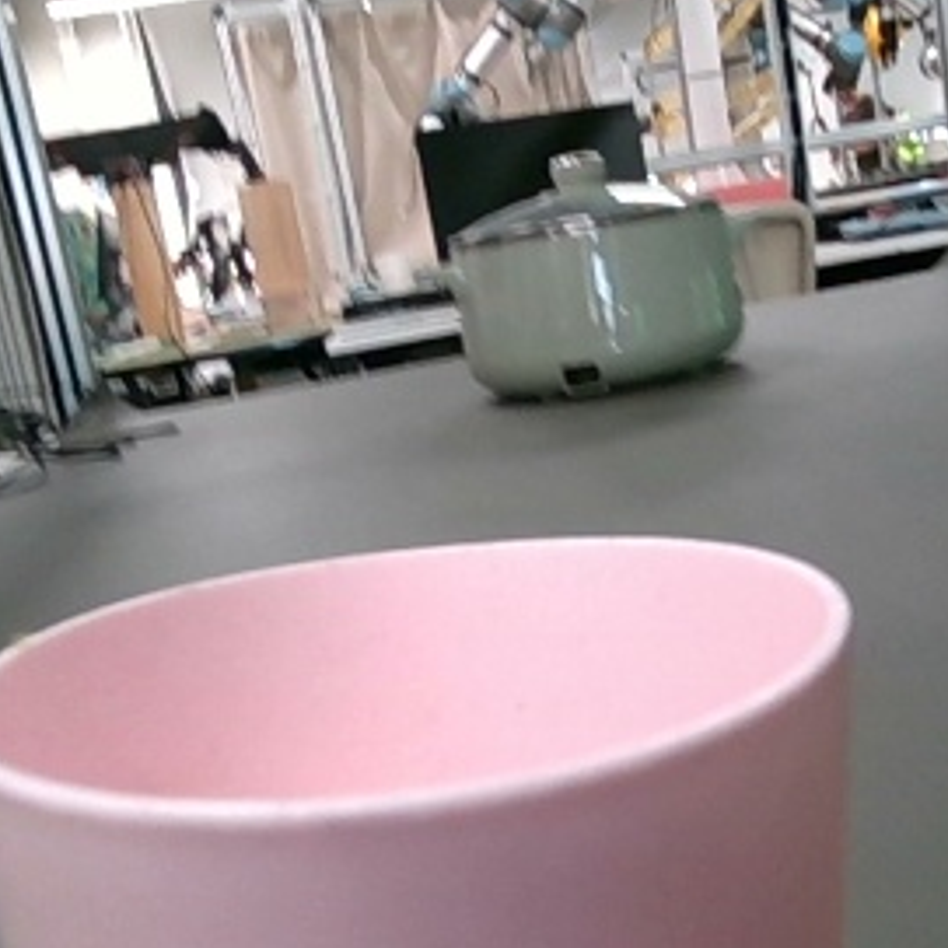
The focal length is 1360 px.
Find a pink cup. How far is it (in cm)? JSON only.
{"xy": [411, 876], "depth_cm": 8.0}
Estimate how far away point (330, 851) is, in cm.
8.0
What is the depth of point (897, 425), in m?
0.761
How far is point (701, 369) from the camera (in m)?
1.140
